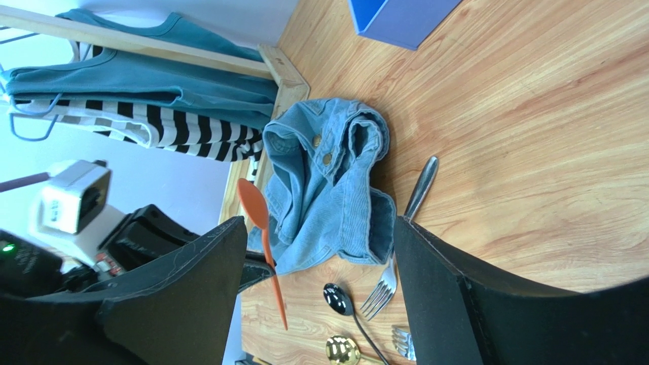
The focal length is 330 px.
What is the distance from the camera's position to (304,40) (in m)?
0.628

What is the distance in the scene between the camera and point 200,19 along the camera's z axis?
2.250 ft

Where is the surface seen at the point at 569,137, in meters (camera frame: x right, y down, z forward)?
(0.165, -0.029, 0.214)

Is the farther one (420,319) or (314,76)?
(314,76)

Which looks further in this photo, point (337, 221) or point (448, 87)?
point (337, 221)

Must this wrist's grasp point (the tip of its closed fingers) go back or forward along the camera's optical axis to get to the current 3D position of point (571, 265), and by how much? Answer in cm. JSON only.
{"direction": "forward", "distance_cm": 5.9}

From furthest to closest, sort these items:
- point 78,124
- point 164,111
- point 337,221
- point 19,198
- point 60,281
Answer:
point 19,198, point 164,111, point 78,124, point 337,221, point 60,281

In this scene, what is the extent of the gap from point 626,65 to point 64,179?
365 mm

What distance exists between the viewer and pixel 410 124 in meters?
0.350

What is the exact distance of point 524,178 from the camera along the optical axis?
0.784 feet

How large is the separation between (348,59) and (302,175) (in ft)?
0.617

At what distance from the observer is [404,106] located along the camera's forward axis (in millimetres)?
361

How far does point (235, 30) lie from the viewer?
2.376 feet

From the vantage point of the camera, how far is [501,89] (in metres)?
0.259

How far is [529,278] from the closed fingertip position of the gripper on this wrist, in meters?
0.178

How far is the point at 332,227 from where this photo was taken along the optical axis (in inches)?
16.90

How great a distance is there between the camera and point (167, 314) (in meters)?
0.073

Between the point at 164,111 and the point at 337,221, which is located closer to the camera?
the point at 337,221

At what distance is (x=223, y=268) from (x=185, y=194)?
38.08 inches

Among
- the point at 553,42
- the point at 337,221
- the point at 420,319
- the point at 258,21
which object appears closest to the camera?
the point at 420,319

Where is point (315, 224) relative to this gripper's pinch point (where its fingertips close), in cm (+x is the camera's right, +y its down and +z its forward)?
(-0.7, 4.4, 30.9)

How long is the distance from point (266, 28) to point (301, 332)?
63.2cm

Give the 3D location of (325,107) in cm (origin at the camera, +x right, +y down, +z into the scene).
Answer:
(0.7, -10.6, 47.2)

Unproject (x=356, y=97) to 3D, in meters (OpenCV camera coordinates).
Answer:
(0.050, -0.115, 0.450)

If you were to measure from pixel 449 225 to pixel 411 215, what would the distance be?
46 mm

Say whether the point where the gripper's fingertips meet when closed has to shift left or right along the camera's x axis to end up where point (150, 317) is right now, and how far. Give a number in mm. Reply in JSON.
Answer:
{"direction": "left", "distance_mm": 34}
